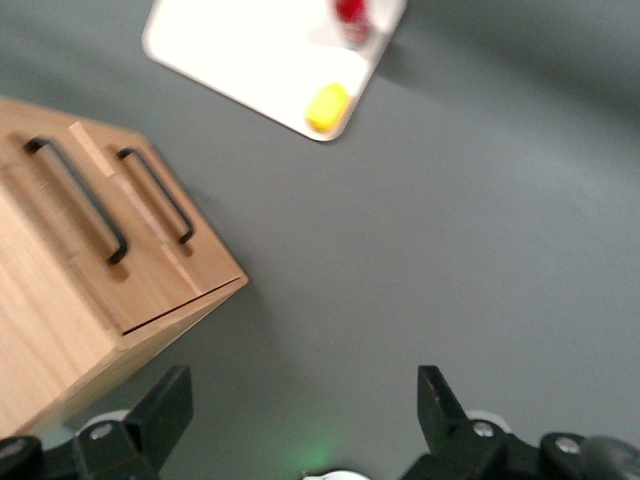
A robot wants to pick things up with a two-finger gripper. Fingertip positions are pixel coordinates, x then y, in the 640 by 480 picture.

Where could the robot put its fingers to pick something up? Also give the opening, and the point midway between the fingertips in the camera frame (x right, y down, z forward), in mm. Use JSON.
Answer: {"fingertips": [[310, 97], [349, 121]], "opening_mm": 75, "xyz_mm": [9, -214, 627]}

